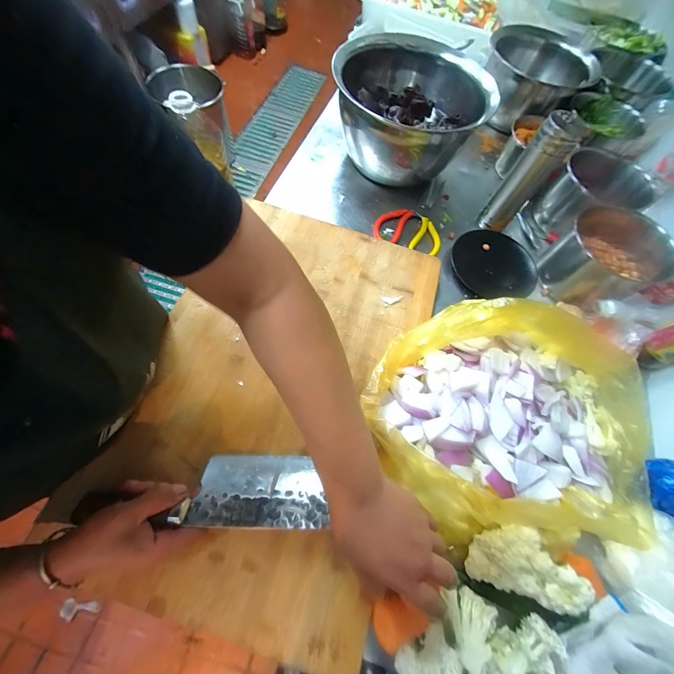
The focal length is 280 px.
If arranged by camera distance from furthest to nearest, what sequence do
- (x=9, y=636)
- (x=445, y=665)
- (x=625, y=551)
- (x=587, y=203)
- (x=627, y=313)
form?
(x=9, y=636)
(x=587, y=203)
(x=627, y=313)
(x=625, y=551)
(x=445, y=665)

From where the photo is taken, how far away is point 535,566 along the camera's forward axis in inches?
12.31

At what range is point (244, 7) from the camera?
6.223 feet

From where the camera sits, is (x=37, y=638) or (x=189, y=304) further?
(x=37, y=638)

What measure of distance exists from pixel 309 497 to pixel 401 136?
1.967 feet

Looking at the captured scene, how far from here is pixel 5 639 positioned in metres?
0.854

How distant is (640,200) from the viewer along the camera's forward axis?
563 mm

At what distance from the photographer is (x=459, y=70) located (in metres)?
0.625

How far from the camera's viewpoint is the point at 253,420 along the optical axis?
1.313 ft

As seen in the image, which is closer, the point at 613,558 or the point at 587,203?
the point at 613,558

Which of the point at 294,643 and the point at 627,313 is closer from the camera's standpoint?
the point at 294,643

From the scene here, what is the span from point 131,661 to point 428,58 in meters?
1.803

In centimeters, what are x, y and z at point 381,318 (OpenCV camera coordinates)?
(7.5, -3.0, 47.5)

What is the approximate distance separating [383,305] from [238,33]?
8.207ft

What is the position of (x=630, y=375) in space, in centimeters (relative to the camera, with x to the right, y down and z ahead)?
(36.0, 4.7, 35.0)

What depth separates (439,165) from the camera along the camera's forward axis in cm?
59.3

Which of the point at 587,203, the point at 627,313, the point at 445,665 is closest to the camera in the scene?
the point at 445,665

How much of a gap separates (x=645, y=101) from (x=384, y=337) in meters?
0.930

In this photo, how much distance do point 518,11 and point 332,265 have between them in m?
1.118

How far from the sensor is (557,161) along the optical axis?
480 mm

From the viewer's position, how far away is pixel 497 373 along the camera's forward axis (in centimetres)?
39.2

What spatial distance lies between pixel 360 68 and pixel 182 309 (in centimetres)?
68.8

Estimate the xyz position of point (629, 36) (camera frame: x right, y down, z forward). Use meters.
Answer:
(0.851, -0.876, 0.830)
